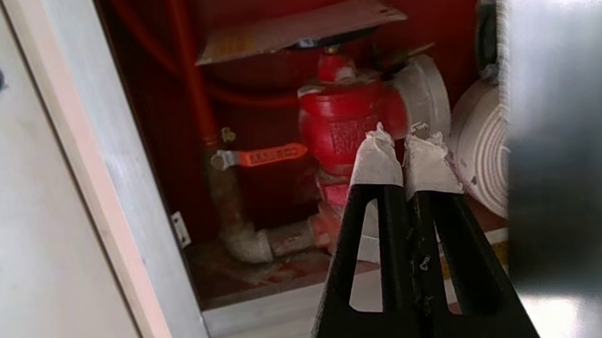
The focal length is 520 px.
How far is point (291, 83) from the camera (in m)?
0.620
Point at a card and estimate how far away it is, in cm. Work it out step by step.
Location: (298, 29)
Edges: (203, 50), (394, 7)
Span in the image = √((394 − 203)² + (50 − 7)²) = 196 px
Actual span ≈ 19.7 cm
Depth = focal length × actual span ÷ span in the image = 520 × 19.7 ÷ 196 = 52.3 cm
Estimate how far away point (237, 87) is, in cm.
61.1
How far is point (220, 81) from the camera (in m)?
0.596
